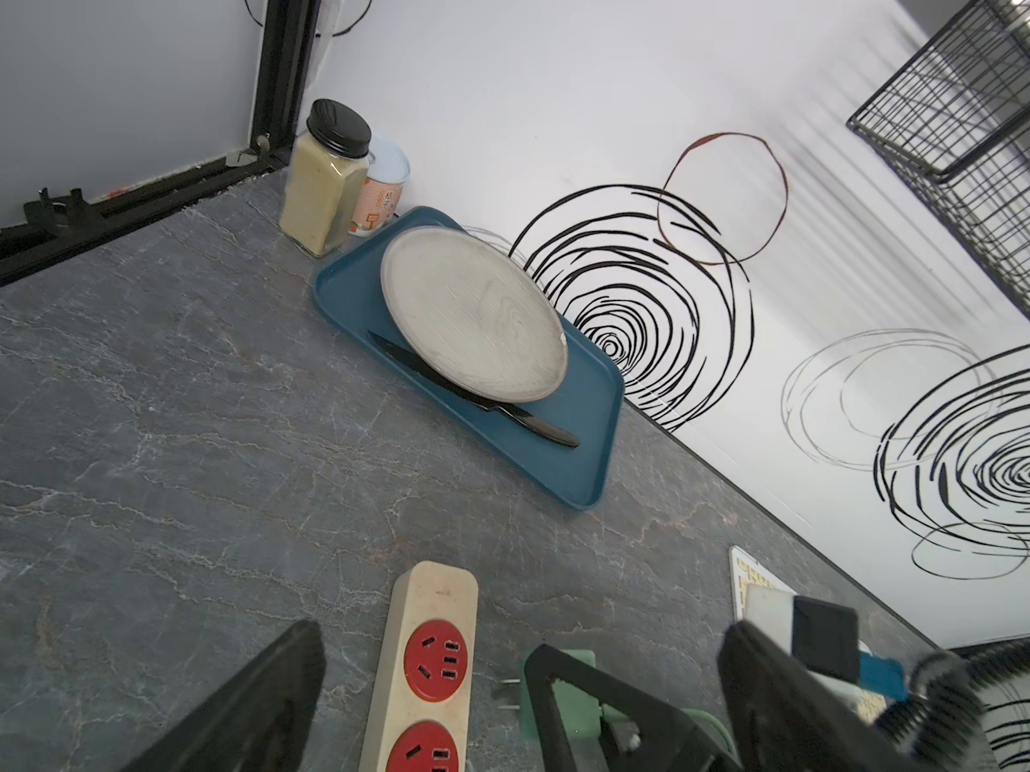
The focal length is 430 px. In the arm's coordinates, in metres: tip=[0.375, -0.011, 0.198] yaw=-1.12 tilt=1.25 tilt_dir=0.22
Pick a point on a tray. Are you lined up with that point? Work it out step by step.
Tray: pixel (582, 408)
Where the gripper would land if lowered vertically: (311, 719)
Error right in the picture ≈ 0.198 m
Error up in the picture ≈ 0.264 m
Picture right, in the arm's axes = (cos(yaw), sin(yaw)) = (cos(-1.12), sin(-1.12)) = (0.436, -0.900)
Picture up, in the arm's axes = (-sin(yaw), cos(yaw)) = (0.900, 0.436)
Move = error right × picture right + error up × picture up = 0.198 × (0.436, -0.900) + 0.264 × (0.900, 0.436) = (0.324, -0.063) m
Goal = tip + move = (0.375, -0.011) + (0.324, -0.063) = (0.699, -0.074) m
Distance to move = √(0.324² + (-0.063)²) = 0.330 m
Lined up (within 0.02 m)? 0.330 ≥ 0.02, so no
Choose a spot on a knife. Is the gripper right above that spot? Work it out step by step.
Knife: pixel (397, 352)
Where the gripper would land if lowered vertically: (311, 719)
Error right in the picture ≈ -0.004 m
Error up in the picture ≈ 0.234 m
Picture right, in the arm's axes = (cos(yaw), sin(yaw)) = (cos(-1.12), sin(-1.12)) = (0.436, -0.900)
Picture up, in the arm's axes = (-sin(yaw), cos(yaw)) = (0.900, 0.436)
Move = error right × picture right + error up × picture up = -0.004 × (0.436, -0.900) + 0.234 × (0.900, 0.436) = (0.209, 0.106) m
Goal = tip + move = (0.375, -0.011) + (0.209, 0.106) = (0.584, 0.095) m
Distance to move = √(0.209² + 0.106²) = 0.234 m
Lined up (within 0.02 m)? 0.234 ≥ 0.02, so no
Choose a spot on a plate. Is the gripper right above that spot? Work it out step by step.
Plate: pixel (474, 317)
Where the gripper would land if lowered vertically: (311, 719)
Error right in the picture ≈ 0.059 m
Error up in the picture ≈ 0.308 m
Picture right, in the arm's axes = (cos(yaw), sin(yaw)) = (cos(-1.12), sin(-1.12)) = (0.436, -0.900)
Picture up, in the arm's axes = (-sin(yaw), cos(yaw)) = (0.900, 0.436)
Move = error right × picture right + error up × picture up = 0.059 × (0.436, -0.900) + 0.308 × (0.900, 0.436) = (0.303, 0.081) m
Goal = tip + move = (0.375, -0.011) + (0.303, 0.081) = (0.678, 0.070) m
Distance to move = √(0.303² + 0.081²) = 0.314 m
Lined up (within 0.02 m)? 0.314 ≥ 0.02, so no
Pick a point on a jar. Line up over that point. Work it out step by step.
Jar: pixel (329, 165)
Where the gripper would land if lowered vertically: (311, 719)
Error right in the picture ≈ -0.099 m, ignoring height (the point only appears right of the landing spot because of the viewpoint)
Error up in the picture ≈ 0.301 m
Picture right, in the arm's axes = (cos(yaw), sin(yaw)) = (cos(-1.12), sin(-1.12)) = (0.436, -0.900)
Picture up, in the arm's axes = (-sin(yaw), cos(yaw)) = (0.900, 0.436)
Move = error right × picture right + error up × picture up = -0.099 × (0.436, -0.900) + 0.301 × (0.900, 0.436) = (0.228, 0.220) m
Goal = tip + move = (0.375, -0.011) + (0.228, 0.220) = (0.603, 0.209) m
Distance to move = √(0.228² + 0.220²) = 0.317 m
Lined up already (within 0.02 m)? 0.317 ≥ 0.02, so no
